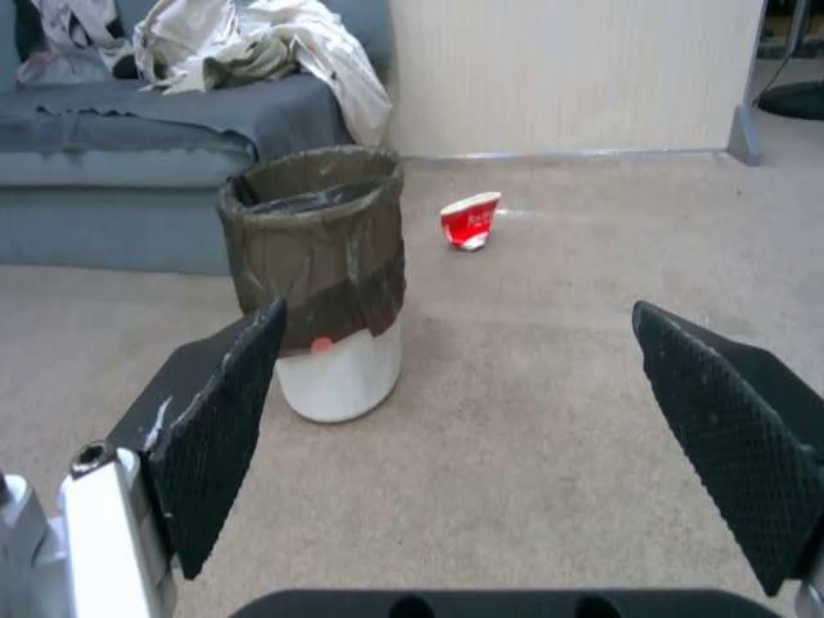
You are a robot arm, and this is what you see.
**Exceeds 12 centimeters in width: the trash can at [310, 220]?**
Yes.

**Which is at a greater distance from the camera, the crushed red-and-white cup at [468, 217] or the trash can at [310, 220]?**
The crushed red-and-white cup.

